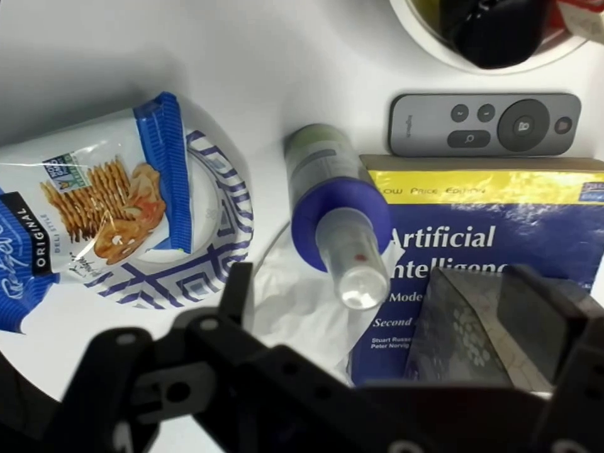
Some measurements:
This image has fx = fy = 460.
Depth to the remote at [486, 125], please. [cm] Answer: 33.9
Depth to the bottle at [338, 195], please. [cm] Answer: 21.7
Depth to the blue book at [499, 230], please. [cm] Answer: 33.6
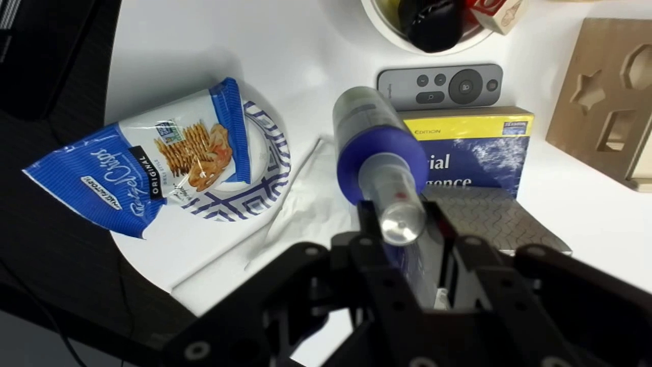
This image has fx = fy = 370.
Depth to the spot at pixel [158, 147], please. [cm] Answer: 35.5
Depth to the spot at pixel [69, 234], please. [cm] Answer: 139.8
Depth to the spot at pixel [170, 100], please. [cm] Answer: 41.3
